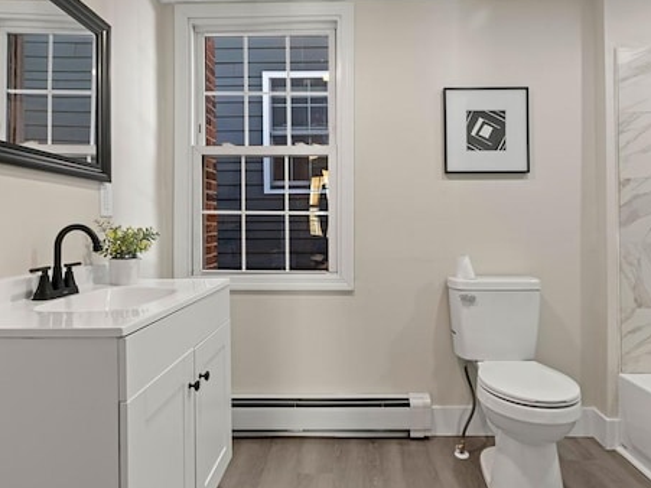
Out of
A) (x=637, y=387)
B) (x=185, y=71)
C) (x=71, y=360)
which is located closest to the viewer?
(x=71, y=360)

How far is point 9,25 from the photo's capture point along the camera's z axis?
151cm

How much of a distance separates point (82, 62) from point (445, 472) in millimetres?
2266

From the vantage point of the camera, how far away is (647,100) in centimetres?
233

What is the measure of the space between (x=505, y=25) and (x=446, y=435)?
7.13 feet

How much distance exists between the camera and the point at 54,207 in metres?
1.74

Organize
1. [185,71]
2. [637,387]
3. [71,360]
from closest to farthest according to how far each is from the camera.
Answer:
[71,360], [637,387], [185,71]

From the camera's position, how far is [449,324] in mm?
2595

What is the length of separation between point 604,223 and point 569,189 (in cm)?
24

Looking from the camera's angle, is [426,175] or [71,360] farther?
[426,175]

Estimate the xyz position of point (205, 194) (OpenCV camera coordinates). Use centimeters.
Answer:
(-67, -28, 280)

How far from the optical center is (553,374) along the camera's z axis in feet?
6.90

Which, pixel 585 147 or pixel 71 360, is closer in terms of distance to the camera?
pixel 71 360

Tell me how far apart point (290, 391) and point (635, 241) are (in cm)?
191

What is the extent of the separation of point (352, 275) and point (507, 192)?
93cm

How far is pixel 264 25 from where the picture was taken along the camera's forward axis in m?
2.66

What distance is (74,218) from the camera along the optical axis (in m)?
1.87

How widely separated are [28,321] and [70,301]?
418 mm

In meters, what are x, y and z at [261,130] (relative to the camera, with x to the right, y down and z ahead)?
(-0.36, -0.64, 2.78)

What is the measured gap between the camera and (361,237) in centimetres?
263

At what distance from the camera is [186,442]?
1604mm

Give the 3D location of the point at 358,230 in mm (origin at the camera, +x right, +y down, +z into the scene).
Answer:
(181, -76, 2635)

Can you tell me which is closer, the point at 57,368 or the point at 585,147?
the point at 57,368
